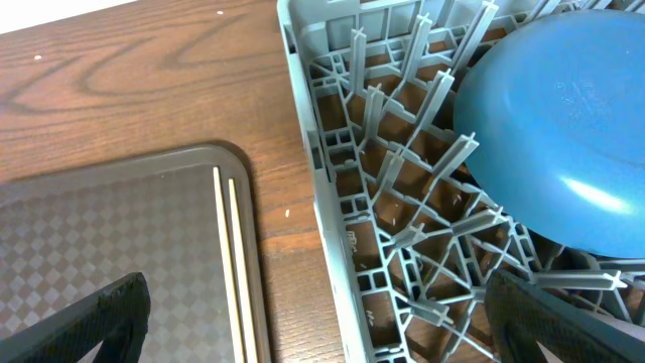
Prompt: Need depth of the blue plate at <565, 132> from the camera. Answer in centimeters. Roughly is fine. Spell it out.
Response: twenty-one centimetres

Prompt: Length of the straight line joining the grey rack at <403, 201> and the serving tray at <101, 232>? Answer in centimeters. Roughly is fine. Spell it out.
Response: twenty-nine centimetres

Prompt: What is the depth value of the serving tray at <101, 232>? Answer in centimeters. Roughly is fine. Spell it out.
Response: thirty-two centimetres

Prompt: Tell me how far it is between pixel <526, 59> and the blue plate at <565, 132>. Answer in centimeters. Roughly is fine. Spell it out.
Response: six centimetres

Prompt: Depth-wise, the grey rack at <403, 201> or pixel <530, 90>: which comes first?
Response: pixel <530, 90>

Prompt: Which one's nearer, pixel <526, 59> or pixel <160, 242>?
Response: pixel <526, 59>

Prompt: How far does the camera sit from pixel <589, 89>? Answer in centimeters. Roughly is fine. Spell it out.
Response: twenty-two centimetres

